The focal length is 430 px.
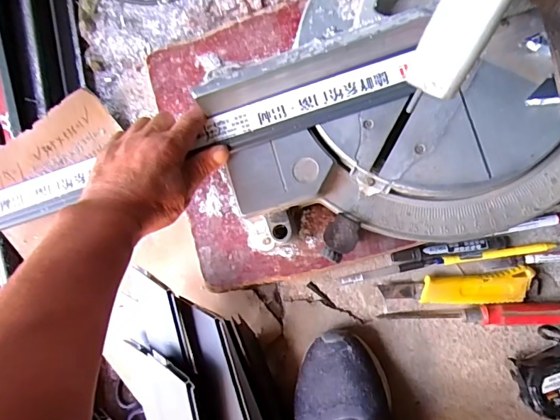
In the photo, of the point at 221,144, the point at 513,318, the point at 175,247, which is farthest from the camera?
the point at 175,247

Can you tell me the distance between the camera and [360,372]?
1.545 feet

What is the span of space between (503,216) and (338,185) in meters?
0.16

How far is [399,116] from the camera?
0.43 meters

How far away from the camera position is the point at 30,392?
0.23m

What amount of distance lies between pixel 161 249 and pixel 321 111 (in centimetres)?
26.6

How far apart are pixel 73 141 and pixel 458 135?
448 millimetres

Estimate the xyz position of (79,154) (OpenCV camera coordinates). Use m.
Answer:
(-0.252, -0.070, 0.534)

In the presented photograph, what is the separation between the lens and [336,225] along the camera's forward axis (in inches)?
16.76

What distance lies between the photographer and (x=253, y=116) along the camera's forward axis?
0.43 metres

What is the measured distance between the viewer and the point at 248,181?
1.424 ft

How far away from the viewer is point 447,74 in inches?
7.36

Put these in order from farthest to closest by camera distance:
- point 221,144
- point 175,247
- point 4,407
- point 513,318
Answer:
point 175,247, point 513,318, point 221,144, point 4,407

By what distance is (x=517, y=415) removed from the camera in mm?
495

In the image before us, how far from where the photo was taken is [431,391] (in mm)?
504

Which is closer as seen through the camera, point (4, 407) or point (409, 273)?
point (4, 407)

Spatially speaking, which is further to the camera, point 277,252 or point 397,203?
point 277,252

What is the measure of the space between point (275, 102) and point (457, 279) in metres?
0.29

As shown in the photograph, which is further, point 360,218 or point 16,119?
point 16,119

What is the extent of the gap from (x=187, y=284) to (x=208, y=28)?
32.6 centimetres

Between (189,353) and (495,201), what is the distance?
0.35m

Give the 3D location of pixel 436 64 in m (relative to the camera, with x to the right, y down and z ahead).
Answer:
(0.069, -0.064, 0.187)

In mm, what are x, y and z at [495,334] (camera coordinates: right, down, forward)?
(252, 146, 502)
